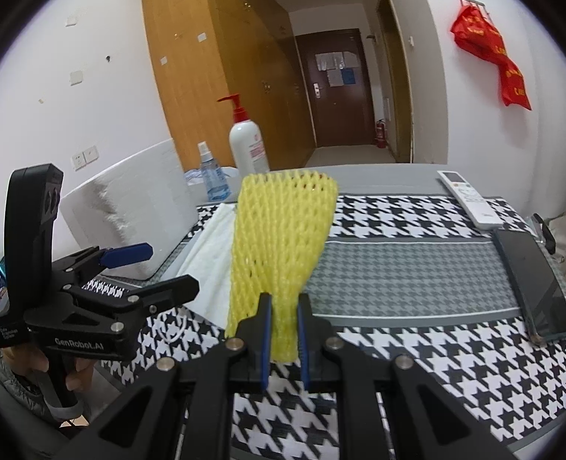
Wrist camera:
Q: What's the range from the camera to the surface at (198, 187)? A rough figure will do.
A: 59 centimetres, roughly.
Q: If I'm looking through this camera, how far away is the surface at (331, 61)? A rough figure will do.
A: 283 centimetres or so.
Q: Does the surface at (177, 328) appear deeper in the image than the surface at (198, 162)? Yes or no?
A: No
Q: Tell me the distance from the viewpoint to the surface at (388, 105). A rough figure will do.
A: Its depth is about 252 centimetres.
